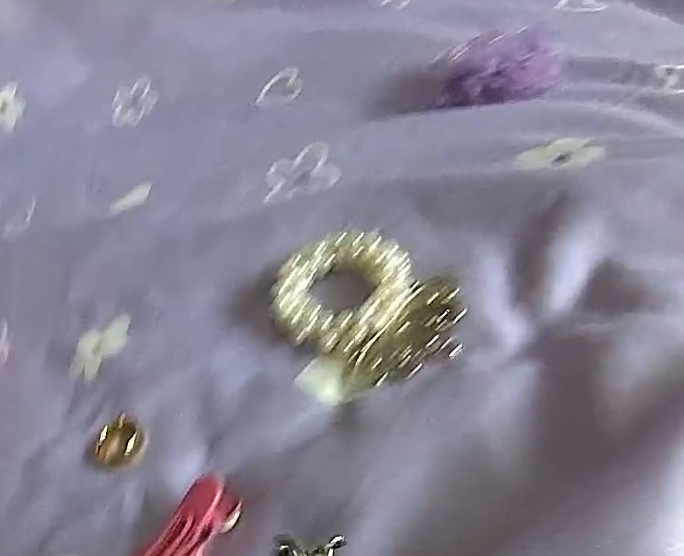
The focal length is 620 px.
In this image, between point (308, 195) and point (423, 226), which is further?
point (308, 195)

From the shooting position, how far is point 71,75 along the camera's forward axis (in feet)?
1.752

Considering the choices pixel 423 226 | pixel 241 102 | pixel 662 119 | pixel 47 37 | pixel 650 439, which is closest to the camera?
pixel 650 439

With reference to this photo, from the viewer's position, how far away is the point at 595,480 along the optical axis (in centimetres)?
13.0

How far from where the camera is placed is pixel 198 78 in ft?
1.685

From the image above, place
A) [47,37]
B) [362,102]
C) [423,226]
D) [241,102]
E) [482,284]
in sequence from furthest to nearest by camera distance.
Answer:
[47,37], [241,102], [362,102], [423,226], [482,284]

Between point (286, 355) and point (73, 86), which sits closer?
point (286, 355)

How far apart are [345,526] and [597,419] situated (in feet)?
0.251

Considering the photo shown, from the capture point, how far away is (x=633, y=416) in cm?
14.9

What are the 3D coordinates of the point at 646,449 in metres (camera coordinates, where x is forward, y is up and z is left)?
(0.127, -0.035, -0.071)

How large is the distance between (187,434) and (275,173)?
0.607 ft

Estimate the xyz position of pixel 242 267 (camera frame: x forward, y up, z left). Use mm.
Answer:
(298, 5, 47)

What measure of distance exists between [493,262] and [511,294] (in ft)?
0.055

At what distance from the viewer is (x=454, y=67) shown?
34.7cm

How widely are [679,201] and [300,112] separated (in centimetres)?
27.9

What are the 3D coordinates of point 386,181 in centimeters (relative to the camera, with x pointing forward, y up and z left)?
(30.2, 4.8, -2.2)

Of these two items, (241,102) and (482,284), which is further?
(241,102)

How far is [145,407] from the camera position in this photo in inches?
9.77

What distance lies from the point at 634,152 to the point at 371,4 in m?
0.314

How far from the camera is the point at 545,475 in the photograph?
0.150 metres

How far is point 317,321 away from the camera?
23.6cm

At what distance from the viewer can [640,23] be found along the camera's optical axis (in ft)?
1.316

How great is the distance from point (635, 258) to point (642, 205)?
24 millimetres
